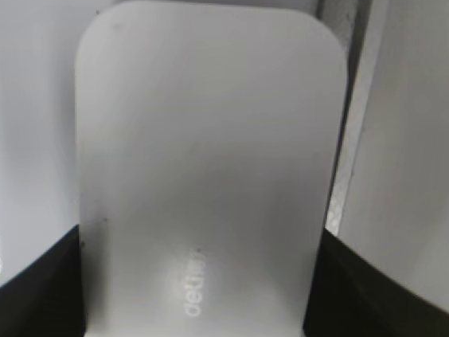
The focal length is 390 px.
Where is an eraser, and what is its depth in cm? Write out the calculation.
Position in the image: (204, 170)
Opposite edges: (80, 179), (330, 179)
Apparent size = 330 - 80 = 250 px
Actual size ≈ 5.9 cm
Distance = focal length * actual size / apparent size = 390 * 5.9 / 250 = 9.2 cm
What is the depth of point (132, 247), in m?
0.10
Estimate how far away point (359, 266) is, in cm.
8.9
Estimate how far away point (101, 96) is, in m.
0.09
